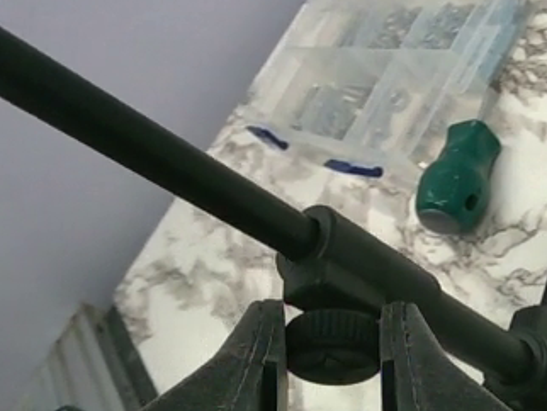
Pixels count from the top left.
From the viewpoint of this photo, pixel (501, 14) is 38 cm away.
From the viewpoint of this photo, pixel (338, 162) is 38 cm away.
From the viewpoint of this photo, pixel (493, 286) is 30 cm away.
From the viewpoint of this photo, pixel (440, 14) is 44 cm away.
From the viewpoint of this photo, pixel (141, 345) is 55 cm away.
From the viewpoint of this photo, pixel (4, 165) is 63 cm away.
Pixel (73, 311) appears at a camera distance of 69 cm.
